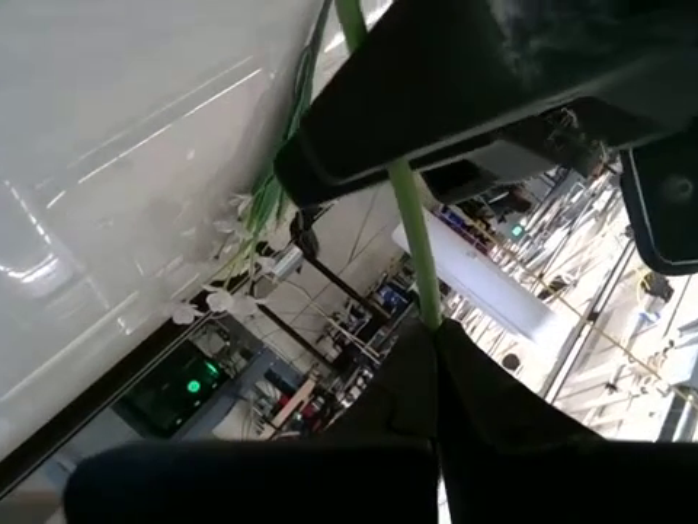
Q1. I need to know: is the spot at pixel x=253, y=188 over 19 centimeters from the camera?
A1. Yes

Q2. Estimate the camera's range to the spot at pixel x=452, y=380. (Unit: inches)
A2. Estimated at 3.0 inches.

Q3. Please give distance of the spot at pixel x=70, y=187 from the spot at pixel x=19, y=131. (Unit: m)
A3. Roughly 0.046 meters in a straight line.

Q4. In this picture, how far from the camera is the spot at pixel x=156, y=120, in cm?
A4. Depth: 26.5 centimeters.

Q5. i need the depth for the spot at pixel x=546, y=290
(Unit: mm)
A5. It's about 4230 millimeters away.

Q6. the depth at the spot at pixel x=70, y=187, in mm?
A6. The spot at pixel x=70, y=187 sits about 248 millimeters away.

